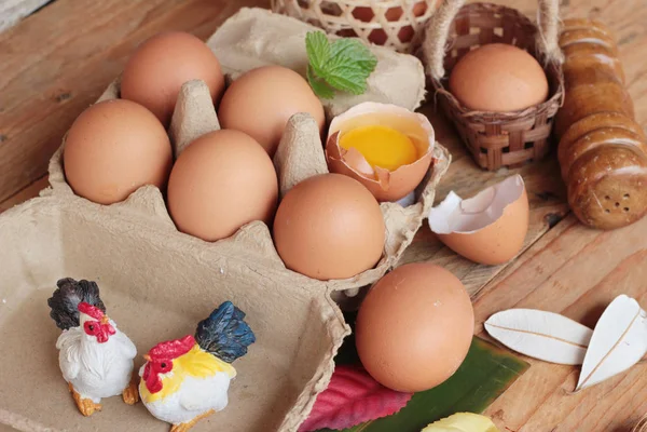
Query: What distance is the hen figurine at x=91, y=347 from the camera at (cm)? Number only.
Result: 50.8
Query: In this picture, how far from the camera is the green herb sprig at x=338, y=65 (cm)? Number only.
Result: 59.4
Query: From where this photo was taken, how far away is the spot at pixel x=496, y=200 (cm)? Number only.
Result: 60.7
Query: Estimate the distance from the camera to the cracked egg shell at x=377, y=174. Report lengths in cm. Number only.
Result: 56.0
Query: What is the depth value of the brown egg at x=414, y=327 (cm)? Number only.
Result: 52.0
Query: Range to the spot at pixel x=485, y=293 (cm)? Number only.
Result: 59.3
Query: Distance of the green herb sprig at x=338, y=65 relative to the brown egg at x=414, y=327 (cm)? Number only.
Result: 13.7
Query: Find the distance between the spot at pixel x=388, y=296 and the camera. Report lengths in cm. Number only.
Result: 52.9
